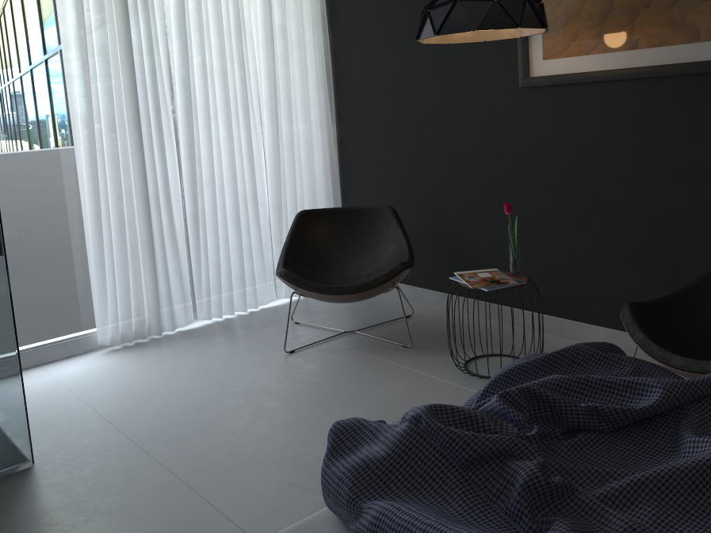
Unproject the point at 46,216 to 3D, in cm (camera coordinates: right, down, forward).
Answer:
(-172, -28, 387)

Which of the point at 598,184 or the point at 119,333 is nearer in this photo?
the point at 598,184

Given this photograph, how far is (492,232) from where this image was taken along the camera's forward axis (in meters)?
4.04

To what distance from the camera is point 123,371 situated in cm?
374

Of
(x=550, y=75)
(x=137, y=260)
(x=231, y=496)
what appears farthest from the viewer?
(x=137, y=260)

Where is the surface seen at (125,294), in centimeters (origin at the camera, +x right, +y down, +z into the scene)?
(-134, 16, 409)

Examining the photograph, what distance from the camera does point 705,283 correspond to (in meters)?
2.89

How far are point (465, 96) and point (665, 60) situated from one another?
3.87 ft

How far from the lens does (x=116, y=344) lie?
411cm

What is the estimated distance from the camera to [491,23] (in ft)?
9.24

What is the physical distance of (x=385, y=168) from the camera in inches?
182

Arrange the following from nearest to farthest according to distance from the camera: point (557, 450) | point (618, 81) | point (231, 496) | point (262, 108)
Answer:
point (557, 450)
point (231, 496)
point (618, 81)
point (262, 108)

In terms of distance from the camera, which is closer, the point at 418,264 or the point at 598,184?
the point at 598,184

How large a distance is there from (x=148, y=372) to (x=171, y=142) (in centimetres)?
137

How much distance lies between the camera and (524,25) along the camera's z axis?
2.84 meters

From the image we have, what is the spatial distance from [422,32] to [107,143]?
1971mm

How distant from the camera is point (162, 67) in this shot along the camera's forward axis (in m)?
4.06

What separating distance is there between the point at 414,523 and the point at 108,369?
9.54 ft

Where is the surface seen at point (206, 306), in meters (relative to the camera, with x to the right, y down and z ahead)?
(-0.94, 0.25, 4.46)

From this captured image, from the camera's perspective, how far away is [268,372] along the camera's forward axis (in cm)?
358

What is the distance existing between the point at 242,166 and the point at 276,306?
0.97 metres

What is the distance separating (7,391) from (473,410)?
1972 mm

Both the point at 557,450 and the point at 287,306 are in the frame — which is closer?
the point at 557,450
